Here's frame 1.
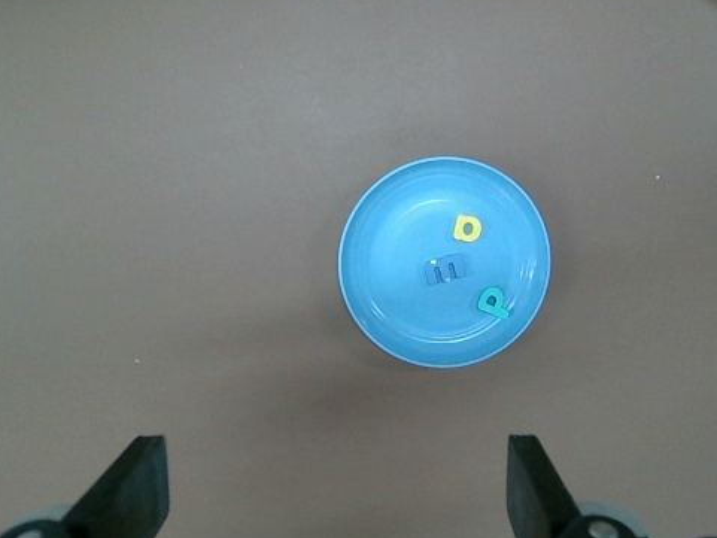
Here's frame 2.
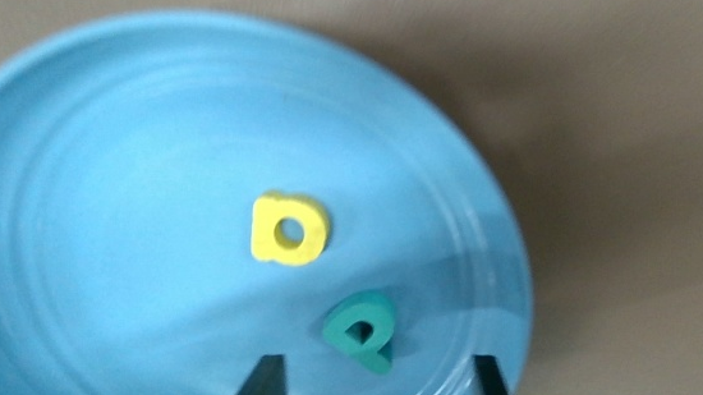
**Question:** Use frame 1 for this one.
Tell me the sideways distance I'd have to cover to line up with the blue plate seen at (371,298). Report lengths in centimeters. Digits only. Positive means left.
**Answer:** -0.6

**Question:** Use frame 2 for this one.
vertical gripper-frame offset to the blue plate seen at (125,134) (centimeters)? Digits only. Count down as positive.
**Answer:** -8.0

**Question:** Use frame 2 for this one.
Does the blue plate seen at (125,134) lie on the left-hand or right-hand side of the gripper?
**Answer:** left

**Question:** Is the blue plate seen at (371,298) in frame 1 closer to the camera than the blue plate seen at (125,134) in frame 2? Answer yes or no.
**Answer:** No.

